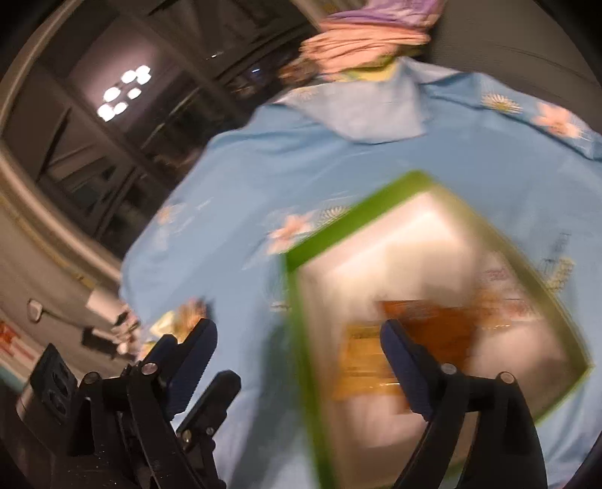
What distance separates the spot at pixel [106, 292] from the camera? -> 101.9 cm
the camera and the spot at pixel [364, 151] less than 110 cm apart? -> Yes
Distance of the spot at pixel [368, 153] from the lens? -> 44.4 cm
Would you say the spot at pixel [302, 73] lies more than 69 cm from where the camera is? -> No
Camera distance of the spot at pixel [333, 283]? -> 29.9 cm
